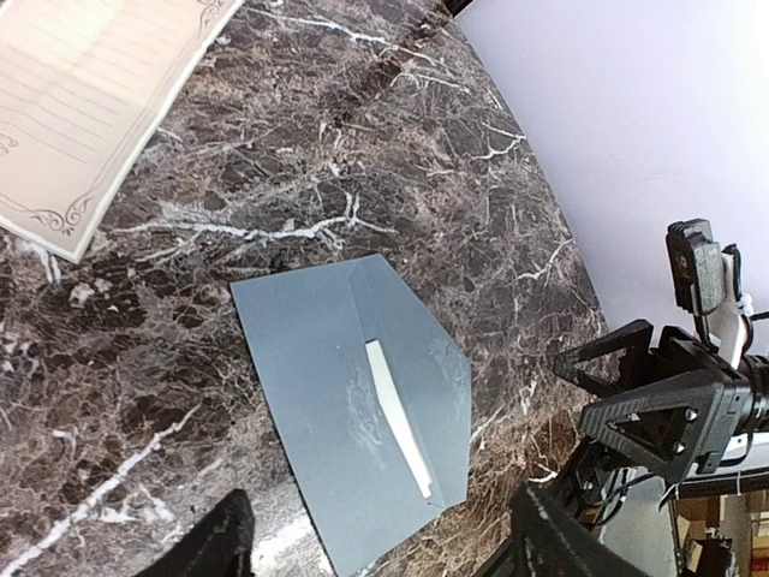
So in this frame, is the gripper off to the left or the right of the envelope?
Options: right | left
right

Does moving the gripper forward 100 mm result in the fingertips passing the envelope?
Options: No | Yes
No

